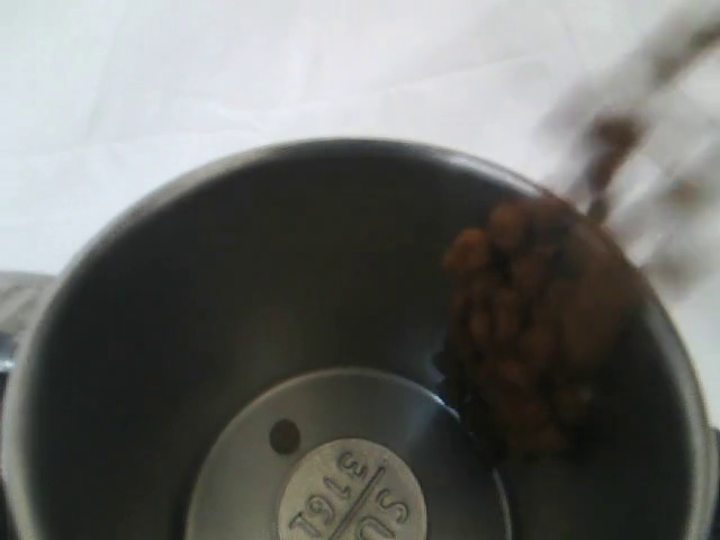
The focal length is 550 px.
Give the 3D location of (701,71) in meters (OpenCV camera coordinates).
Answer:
(0.169, -0.085, 0.275)

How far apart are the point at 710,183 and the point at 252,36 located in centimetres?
24.1

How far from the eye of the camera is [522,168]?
275 millimetres

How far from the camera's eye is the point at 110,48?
306 mm

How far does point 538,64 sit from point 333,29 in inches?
4.13

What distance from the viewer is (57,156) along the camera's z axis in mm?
304

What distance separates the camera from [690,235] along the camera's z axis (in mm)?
270

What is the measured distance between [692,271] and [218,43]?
265 mm

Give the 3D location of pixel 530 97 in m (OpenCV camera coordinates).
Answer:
(0.086, -0.073, 0.277)

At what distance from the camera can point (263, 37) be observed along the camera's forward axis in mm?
291

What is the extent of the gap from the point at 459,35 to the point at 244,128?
12.0 centimetres

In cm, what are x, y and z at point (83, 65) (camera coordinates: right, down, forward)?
(-15.1, -9.8, 30.7)

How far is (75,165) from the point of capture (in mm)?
302

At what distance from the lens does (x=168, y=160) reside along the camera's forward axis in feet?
0.970

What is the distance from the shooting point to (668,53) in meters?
0.276

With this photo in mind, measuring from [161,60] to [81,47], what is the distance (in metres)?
0.049

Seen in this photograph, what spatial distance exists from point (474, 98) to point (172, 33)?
0.164 meters

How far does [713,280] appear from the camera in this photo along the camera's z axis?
0.269m
